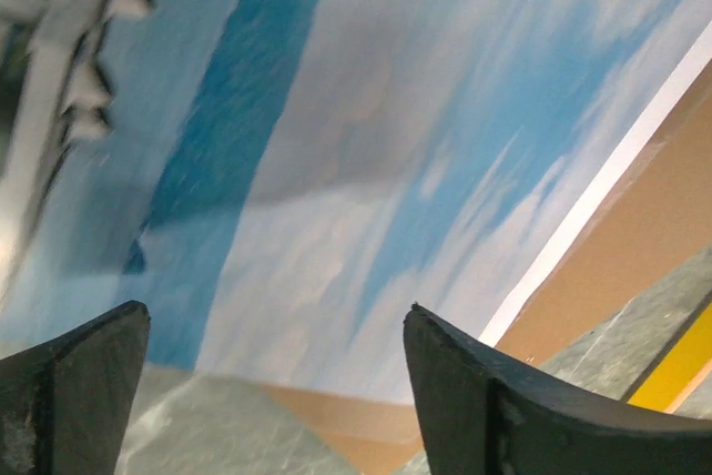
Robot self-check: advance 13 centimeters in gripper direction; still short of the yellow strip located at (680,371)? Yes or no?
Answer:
No
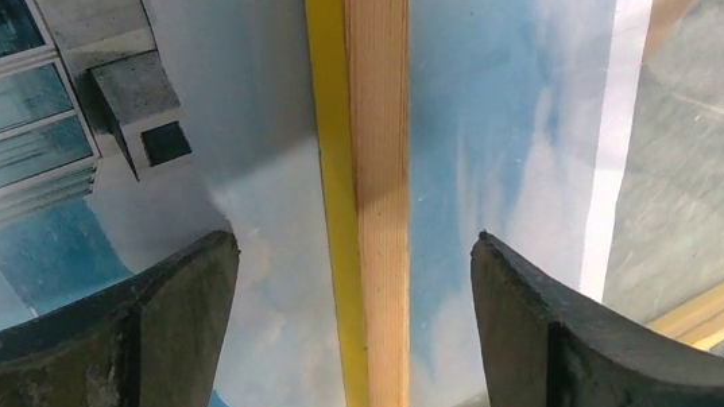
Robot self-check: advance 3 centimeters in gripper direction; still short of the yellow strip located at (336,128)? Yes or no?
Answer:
No
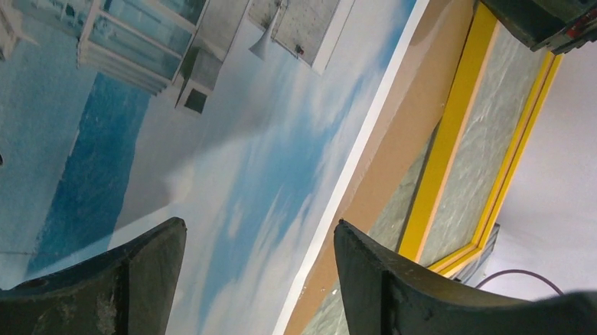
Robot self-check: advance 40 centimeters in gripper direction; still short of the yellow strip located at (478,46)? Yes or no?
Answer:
No
